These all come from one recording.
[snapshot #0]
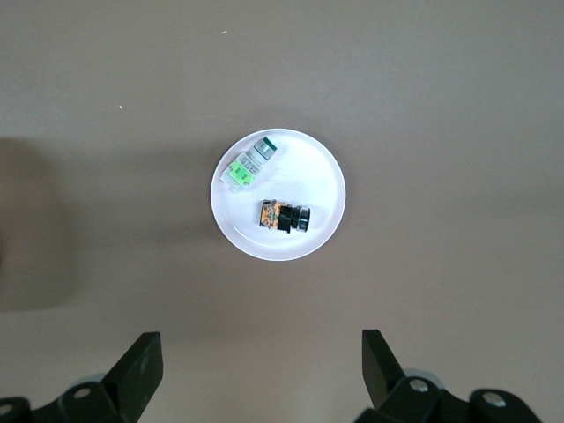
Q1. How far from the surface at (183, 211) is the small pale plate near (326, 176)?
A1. Looks like 8.2in.

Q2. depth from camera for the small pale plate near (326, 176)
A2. Its depth is about 18.6in.

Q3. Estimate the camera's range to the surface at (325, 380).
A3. That's 22.1in.

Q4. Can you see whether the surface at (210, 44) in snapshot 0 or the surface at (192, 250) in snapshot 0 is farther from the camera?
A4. The more distant is the surface at (192, 250) in snapshot 0.

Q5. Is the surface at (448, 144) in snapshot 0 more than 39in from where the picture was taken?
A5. no

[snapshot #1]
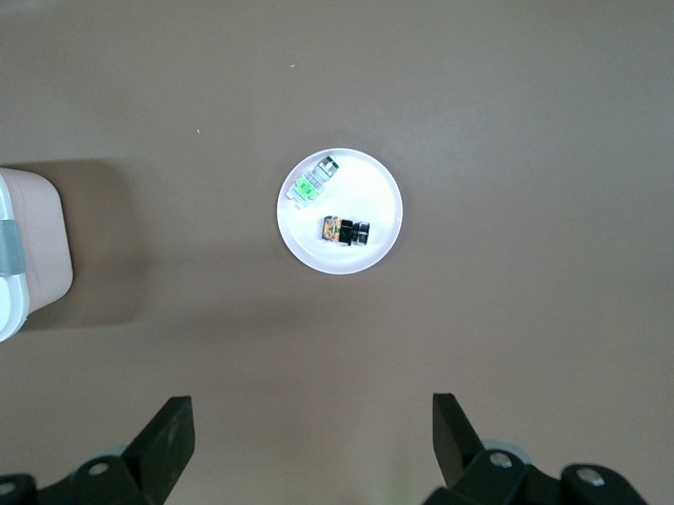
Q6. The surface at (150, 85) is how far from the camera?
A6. Somewhere near 23.2in.

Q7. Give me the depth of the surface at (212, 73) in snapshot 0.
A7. Around 17.4in.

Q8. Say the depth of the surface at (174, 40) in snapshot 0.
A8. The depth is 16.9in.

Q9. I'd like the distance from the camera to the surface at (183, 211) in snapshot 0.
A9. The surface at (183, 211) in snapshot 0 sits about 19.2in away.

